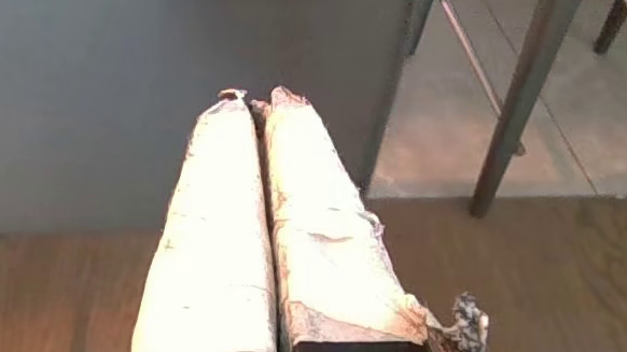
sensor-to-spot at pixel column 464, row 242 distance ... 113.3 cm.
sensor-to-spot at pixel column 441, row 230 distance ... 114.4 cm.
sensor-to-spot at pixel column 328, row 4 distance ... 26.5 cm.
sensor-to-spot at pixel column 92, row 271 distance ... 98.7 cm.
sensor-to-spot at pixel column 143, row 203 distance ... 33.9 cm.
